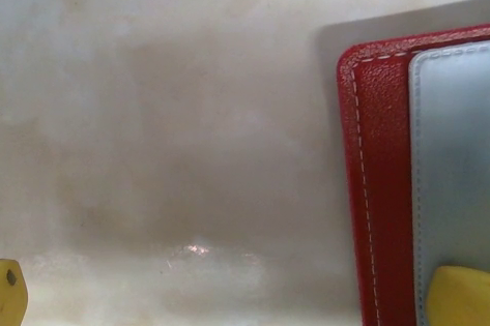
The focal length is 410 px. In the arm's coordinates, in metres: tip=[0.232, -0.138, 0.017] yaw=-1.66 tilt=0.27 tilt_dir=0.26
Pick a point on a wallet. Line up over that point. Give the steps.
Wallet: at (373, 69)
Going straight down, the gripper lands at: (229, 264)
Offset right in the picture ~ 0.030 m
Offset up in the picture ~ 0.049 m
Picture right, in the arm's axes = (cos(yaw), sin(yaw)) = (cos(-1.66), sin(-1.66)) = (-0.089, -0.996)
Picture up, in the arm's axes = (-sin(yaw), cos(yaw)) = (0.996, -0.089)
Move = offset right * picture right + offset up * picture up = 0.030 * (-0.089, -0.996) + 0.049 * (0.996, -0.089) = (0.046, -0.034) m
New position = tip + move = (0.232, -0.138) + (0.046, -0.034) = (0.278, -0.172) m
Length of the move = sqrt(0.046**2 + (-0.034)**2) = 0.057 m
Lined up before moving (within 0.02 m)? 0.057 >= 0.02, so no
